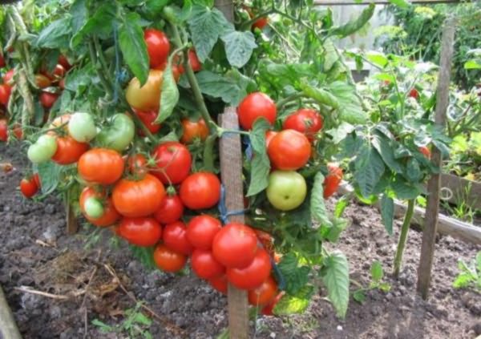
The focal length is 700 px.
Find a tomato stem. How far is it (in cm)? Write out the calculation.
Location: (193, 82)
Endpoints: (170, 22), (212, 131)
Span in the image = sqrt((212 - 170)^2 + (131 - 22)^2) = 117 px
True span ≈ 17.9 cm
Distance from the camera = focal length * true span / span in the image = 700 * 17.9 / 117 = 107.1 cm
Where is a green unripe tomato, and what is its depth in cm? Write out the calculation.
Location: (286, 190)
Endpoints: (277, 171), (294, 207)
Span in the image = sqrt((294 - 277)^2 + (207 - 171)^2) = 40 px
True span ≈ 6.1 cm
Distance from the camera = focal length * true span / span in the image = 700 * 6.1 / 40 = 106.8 cm
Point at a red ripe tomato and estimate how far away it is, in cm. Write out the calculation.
Location: (138, 196)
Endpoints: (114, 201), (164, 190)
Span in the image = sqrt((164 - 114)^2 + (201 - 190)^2) = 51 px
True span ≈ 7.5 cm
Distance from the camera = focal length * true span / span in the image = 700 * 7.5 / 51 = 102.9 cm
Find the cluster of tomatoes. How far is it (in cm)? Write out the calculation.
Location: (288, 150)
Endpoints: (263, 93), (306, 194)
Span in the image = sqrt((306 - 263)^2 + (194 - 93)^2) = 110 px
True span ≈ 16.6 cm
Distance from the camera = focal length * true span / span in the image = 700 * 16.6 / 110 = 105.6 cm
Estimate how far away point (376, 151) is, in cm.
127.1
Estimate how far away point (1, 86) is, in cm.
153.3
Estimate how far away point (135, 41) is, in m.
0.950
